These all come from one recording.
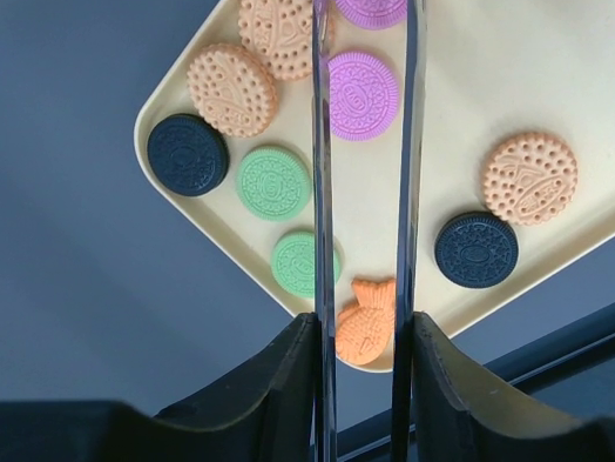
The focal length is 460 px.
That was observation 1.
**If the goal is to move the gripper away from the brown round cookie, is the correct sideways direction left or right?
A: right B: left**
B: left

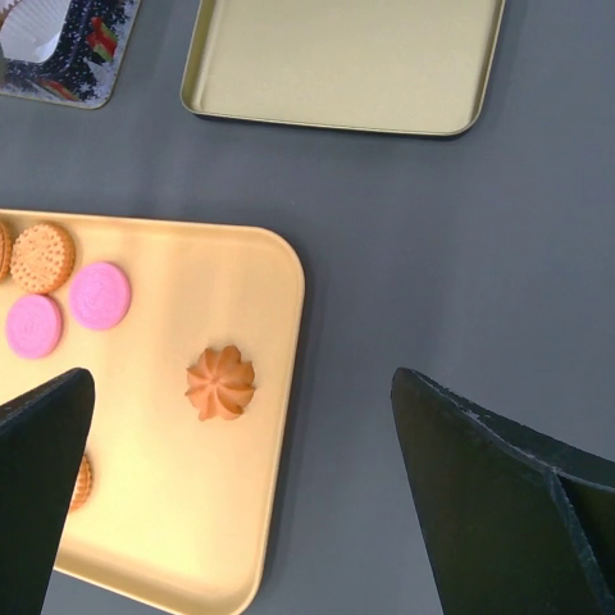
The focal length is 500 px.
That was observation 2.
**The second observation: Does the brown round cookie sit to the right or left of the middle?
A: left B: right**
A: left

